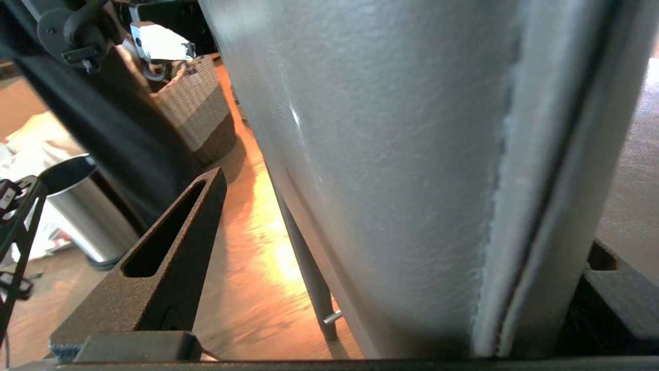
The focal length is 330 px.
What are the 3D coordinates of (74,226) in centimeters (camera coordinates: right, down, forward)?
(-70.5, 11.0, 91.0)

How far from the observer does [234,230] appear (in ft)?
3.455

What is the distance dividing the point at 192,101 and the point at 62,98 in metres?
0.527

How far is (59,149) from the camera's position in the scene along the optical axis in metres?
0.990

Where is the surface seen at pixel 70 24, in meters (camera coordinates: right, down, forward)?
(-0.268, -0.167, 0.341)

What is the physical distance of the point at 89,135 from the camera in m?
0.789

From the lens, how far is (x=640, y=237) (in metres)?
0.829

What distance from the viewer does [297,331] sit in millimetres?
765

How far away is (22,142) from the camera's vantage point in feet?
3.354

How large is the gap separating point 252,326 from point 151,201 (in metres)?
0.446

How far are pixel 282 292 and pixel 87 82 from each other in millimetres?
657

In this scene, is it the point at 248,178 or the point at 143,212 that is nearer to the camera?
the point at 143,212

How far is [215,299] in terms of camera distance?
34.50 inches

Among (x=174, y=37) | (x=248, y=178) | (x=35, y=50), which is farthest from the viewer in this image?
(x=248, y=178)

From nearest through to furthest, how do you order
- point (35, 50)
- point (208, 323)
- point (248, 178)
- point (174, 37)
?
1. point (174, 37)
2. point (35, 50)
3. point (208, 323)
4. point (248, 178)

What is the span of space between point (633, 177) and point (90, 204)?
1.555 m

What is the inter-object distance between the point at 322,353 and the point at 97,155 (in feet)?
2.338

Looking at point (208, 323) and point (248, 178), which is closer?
point (208, 323)

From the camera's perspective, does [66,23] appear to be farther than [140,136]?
No

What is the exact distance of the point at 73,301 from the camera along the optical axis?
3.086 ft

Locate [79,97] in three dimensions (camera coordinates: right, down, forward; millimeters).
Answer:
(-558, -198, 733)

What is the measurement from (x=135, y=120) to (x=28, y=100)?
63.3cm

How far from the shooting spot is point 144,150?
0.864 meters
